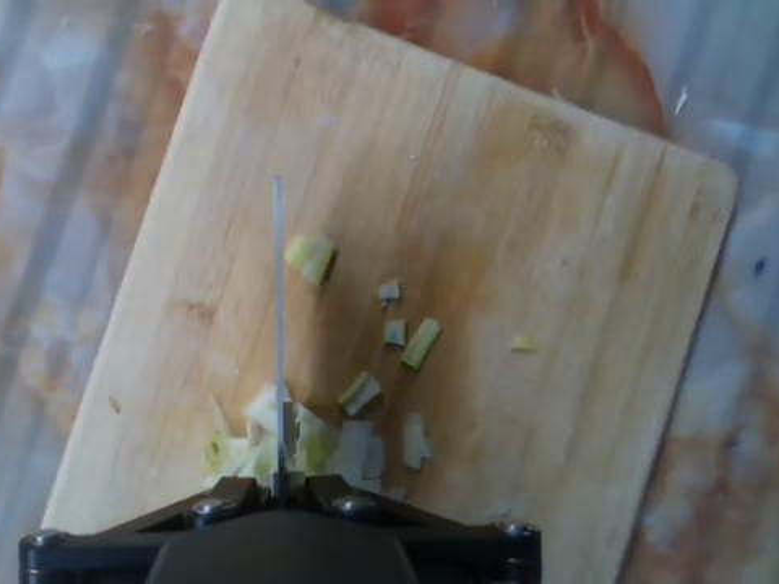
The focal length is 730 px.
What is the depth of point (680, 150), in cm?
31.4
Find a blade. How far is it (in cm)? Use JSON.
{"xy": [278, 184], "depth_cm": 29.4}
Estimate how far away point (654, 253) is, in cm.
31.4
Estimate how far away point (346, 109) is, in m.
0.297
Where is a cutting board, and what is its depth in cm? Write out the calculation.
Location: (541, 219)
Edges: (134, 250), (663, 426)
Span in pixels = sqrt((663 - 134)^2 + (426 - 250)^2) = 558 px
Actual span ≈ 23.4 cm
Depth = focal length * actual span / span in pixels = 730 * 23.4 / 558 = 30.6 cm
